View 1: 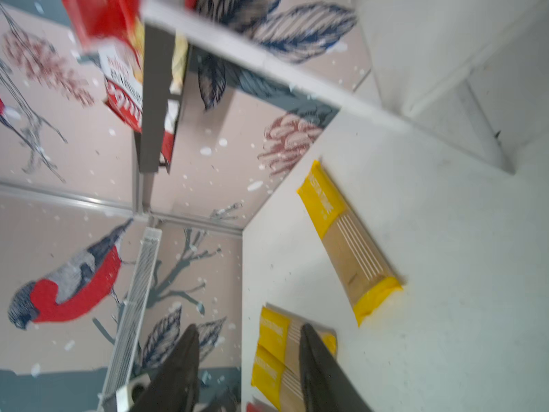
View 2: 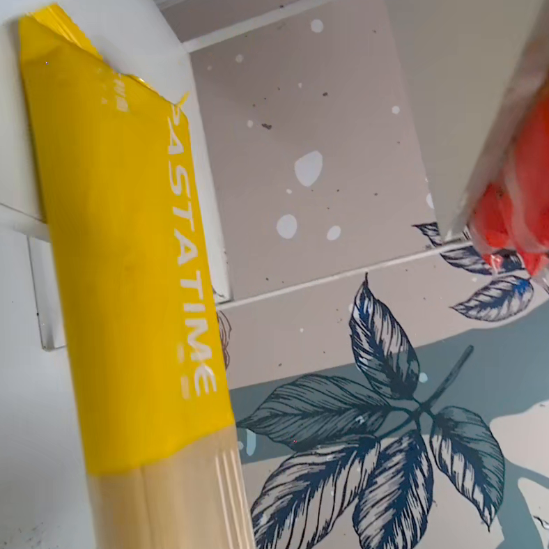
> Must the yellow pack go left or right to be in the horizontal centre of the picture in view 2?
right
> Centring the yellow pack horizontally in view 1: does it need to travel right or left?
left
